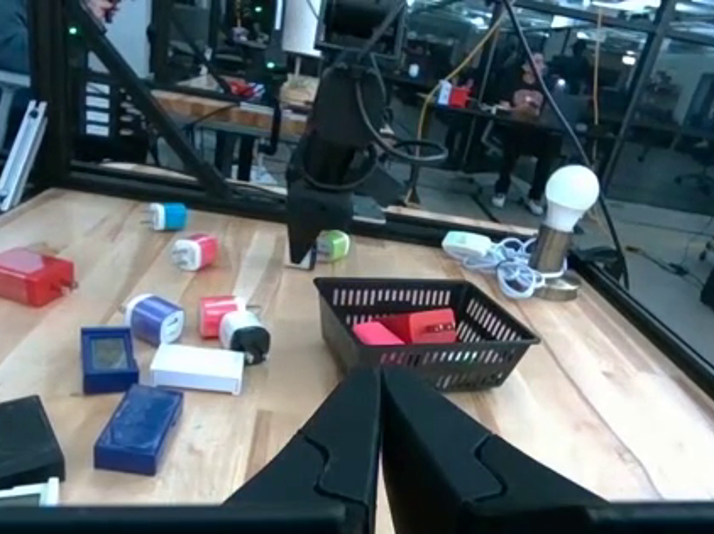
In a vertically flipped version of this photo, is the white rectangle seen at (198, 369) on the right or left?
[a] right [b] left
b
Pushing the blue clock from its right side in the image, would it travel toward the middle or the edge of the photo?
[a] the middle [b] the edge
b
